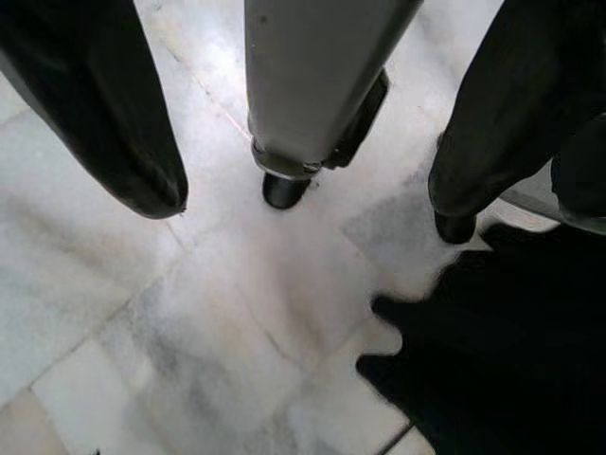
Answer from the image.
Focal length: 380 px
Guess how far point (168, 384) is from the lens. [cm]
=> 57.9 centimetres.
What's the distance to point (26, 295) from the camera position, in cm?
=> 56.8 centimetres.
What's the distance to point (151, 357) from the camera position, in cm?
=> 57.8 centimetres.
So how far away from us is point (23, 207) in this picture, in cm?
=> 57.4 centimetres.
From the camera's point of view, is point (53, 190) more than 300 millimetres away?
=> Yes.
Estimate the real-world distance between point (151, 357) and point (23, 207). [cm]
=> 30.8 centimetres.
